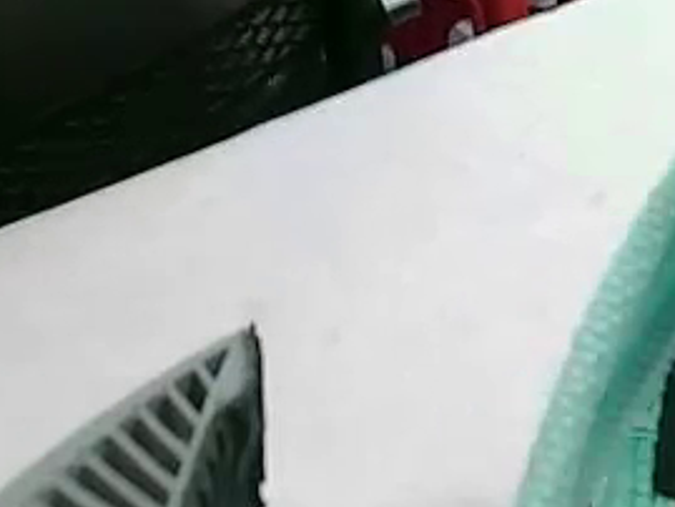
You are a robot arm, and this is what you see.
Question: The surface at (x=53, y=109) and the surface at (x=8, y=445): which is further from the camera?
A. the surface at (x=53, y=109)
B. the surface at (x=8, y=445)
Answer: A

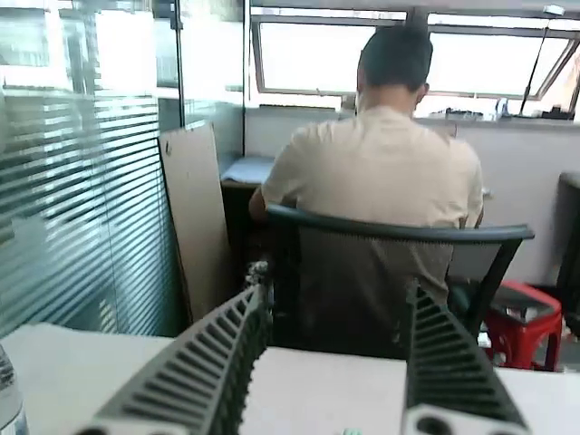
Question: The surface at (x=331, y=333) and the surface at (x=146, y=107): which is further from the camera?
A. the surface at (x=146, y=107)
B. the surface at (x=331, y=333)
Answer: A

